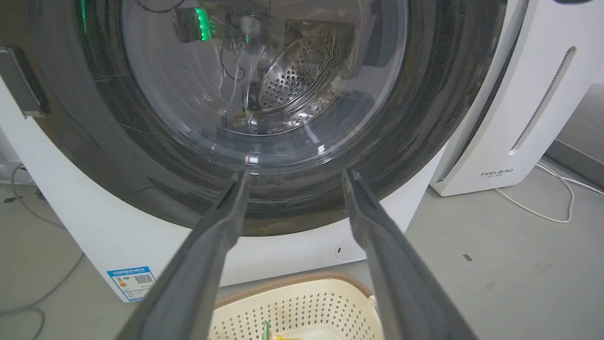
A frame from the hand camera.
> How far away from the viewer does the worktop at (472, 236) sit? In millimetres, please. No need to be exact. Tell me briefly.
I can't see the worktop here.
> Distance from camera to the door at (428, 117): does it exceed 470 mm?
no
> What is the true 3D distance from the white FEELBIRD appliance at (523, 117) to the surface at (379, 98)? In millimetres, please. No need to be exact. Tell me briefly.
I get 593 mm.
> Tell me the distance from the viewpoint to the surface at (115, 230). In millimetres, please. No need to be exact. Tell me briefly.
341 mm from the camera.
